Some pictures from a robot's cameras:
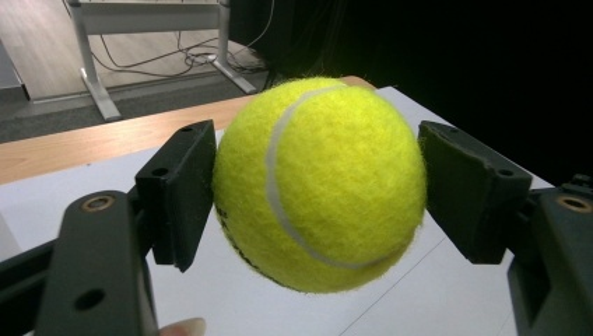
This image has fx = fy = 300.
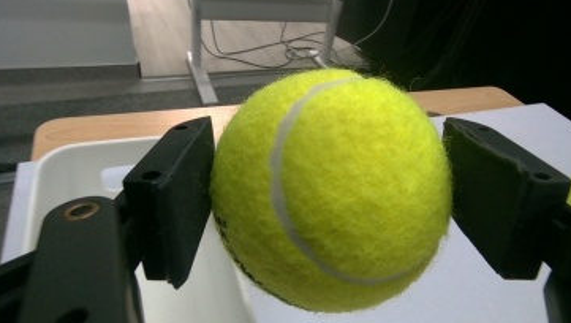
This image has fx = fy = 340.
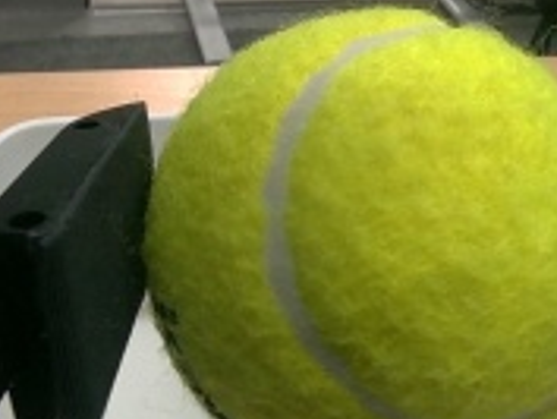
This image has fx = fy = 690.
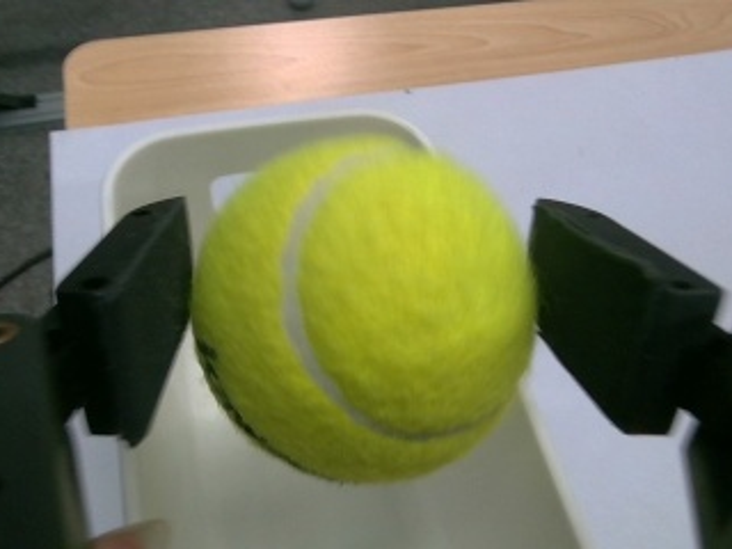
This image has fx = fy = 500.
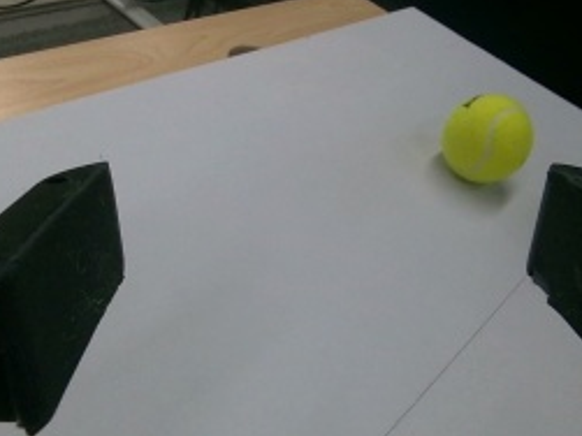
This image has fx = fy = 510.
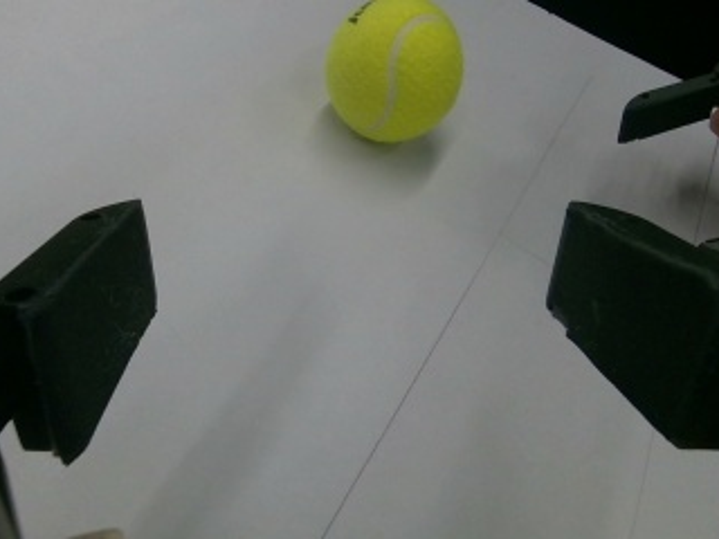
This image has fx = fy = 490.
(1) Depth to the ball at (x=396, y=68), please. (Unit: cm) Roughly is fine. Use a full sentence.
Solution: The ball at (x=396, y=68) is at a depth of 21 centimetres.
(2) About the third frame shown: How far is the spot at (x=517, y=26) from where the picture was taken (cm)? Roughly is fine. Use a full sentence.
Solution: The spot at (x=517, y=26) has a depth from the camera of 213 centimetres.
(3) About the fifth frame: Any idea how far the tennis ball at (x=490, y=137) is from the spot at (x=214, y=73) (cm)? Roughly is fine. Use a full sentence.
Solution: The distance from the tennis ball at (x=490, y=137) to the spot at (x=214, y=73) is 23 centimetres.
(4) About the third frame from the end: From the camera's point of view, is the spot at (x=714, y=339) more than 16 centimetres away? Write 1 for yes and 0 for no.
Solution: 0
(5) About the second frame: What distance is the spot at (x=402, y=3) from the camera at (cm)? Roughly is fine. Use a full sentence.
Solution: In camera coordinates, the spot at (x=402, y=3) has a depth of 183 centimetres.
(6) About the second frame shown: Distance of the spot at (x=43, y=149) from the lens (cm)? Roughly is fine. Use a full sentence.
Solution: Seen from the camera, the spot at (x=43, y=149) lies at a depth of 38 centimetres.
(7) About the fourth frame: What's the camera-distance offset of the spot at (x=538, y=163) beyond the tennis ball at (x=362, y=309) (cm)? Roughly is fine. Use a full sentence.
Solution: The spot at (x=538, y=163) sits deeper in the scene than the tennis ball at (x=362, y=309), by 22 centimetres.
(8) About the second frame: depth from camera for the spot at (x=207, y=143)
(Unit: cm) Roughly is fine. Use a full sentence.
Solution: The spot at (x=207, y=143) lies at roughly 11 centimetres from the camera.
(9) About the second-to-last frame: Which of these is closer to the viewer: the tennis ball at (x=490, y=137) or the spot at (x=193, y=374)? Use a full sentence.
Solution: Between the tennis ball at (x=490, y=137) and the spot at (x=193, y=374), the lens is nearest to the spot at (x=193, y=374).
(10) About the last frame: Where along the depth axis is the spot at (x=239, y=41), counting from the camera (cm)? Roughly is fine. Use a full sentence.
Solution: From the lens, the spot at (x=239, y=41) is about 28 centimetres away.
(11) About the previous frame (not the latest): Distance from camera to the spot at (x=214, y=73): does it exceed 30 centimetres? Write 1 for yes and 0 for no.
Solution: 1
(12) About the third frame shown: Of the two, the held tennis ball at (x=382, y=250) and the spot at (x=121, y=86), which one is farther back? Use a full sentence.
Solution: Measured from the camera, the farther of the held tennis ball at (x=382, y=250) and the spot at (x=121, y=86) is the spot at (x=121, y=86).
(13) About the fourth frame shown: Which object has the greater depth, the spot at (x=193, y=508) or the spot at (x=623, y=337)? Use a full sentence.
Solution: When the spot at (x=193, y=508) and the spot at (x=623, y=337) are compared by camera distance, the farther is the spot at (x=193, y=508).
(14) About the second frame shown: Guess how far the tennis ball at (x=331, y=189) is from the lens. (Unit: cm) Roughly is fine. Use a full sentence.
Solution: From where the picture was taken, the tennis ball at (x=331, y=189) is about 8 centimetres away.
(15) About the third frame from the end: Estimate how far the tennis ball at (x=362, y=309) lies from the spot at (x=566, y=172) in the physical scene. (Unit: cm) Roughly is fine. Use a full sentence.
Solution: The spot at (x=566, y=172) and the tennis ball at (x=362, y=309) sit about 25 centimetres from each other.
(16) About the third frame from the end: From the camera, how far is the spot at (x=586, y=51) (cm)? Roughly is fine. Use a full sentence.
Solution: The spot at (x=586, y=51) sits 39 centimetres from the camera.
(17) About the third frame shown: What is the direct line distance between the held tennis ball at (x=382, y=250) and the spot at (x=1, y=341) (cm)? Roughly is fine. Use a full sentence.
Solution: The held tennis ball at (x=382, y=250) and the spot at (x=1, y=341) are 4 centimetres apart.
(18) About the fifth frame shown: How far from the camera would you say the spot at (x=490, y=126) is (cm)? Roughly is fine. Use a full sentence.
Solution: Measured from the camera, the spot at (x=490, y=126) is 36 centimetres away.
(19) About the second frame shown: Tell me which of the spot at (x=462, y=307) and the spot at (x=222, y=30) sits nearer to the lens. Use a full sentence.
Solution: Weighing the spot at (x=462, y=307) against the spot at (x=222, y=30) for camera distance, the nearer is the spot at (x=462, y=307).
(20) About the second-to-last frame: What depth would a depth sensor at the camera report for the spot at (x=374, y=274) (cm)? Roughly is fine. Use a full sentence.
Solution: In camera coordinates, the spot at (x=374, y=274) has a depth of 31 centimetres.
